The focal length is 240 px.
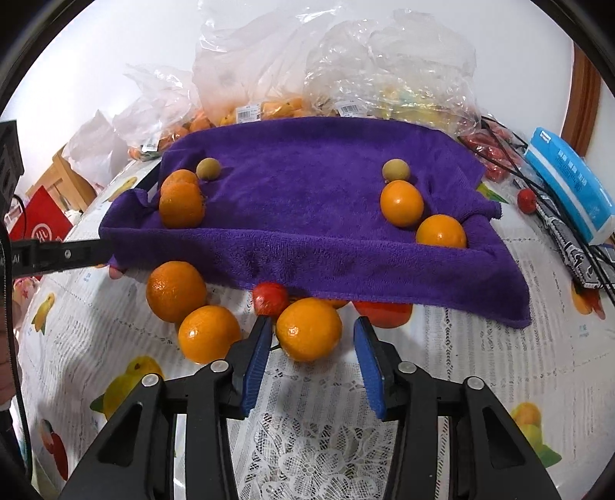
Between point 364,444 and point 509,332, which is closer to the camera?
point 364,444

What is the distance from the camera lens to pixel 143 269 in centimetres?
17.3

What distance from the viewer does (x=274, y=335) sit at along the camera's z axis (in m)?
0.128

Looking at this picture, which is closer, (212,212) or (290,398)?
(290,398)

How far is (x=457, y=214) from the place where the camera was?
0.142 meters

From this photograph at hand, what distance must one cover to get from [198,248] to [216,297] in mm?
35

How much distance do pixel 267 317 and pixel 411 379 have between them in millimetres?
71

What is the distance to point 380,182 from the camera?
20.2cm

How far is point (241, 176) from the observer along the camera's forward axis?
23.4 centimetres

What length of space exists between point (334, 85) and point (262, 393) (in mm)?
320

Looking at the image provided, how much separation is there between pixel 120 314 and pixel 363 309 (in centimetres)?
19.1

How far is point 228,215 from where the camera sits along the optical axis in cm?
19.5

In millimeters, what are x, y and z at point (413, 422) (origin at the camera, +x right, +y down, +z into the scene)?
(28, 45, 51)

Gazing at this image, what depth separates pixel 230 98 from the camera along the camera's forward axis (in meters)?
0.286

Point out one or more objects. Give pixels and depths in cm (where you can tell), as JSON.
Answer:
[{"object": "draped purple terry towel", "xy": [307, 192], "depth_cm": 20.3}, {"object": "round orange citrus fruit", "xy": [308, 328], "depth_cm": 10.7}, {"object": "small red tomato-like fruit", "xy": [270, 299], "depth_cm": 12.4}, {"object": "worktop", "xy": [506, 365]}]

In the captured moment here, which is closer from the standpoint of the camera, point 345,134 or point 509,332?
point 509,332

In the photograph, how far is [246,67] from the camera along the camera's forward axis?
0.226 m

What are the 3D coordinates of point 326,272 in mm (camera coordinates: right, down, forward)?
(8, 6, 130)
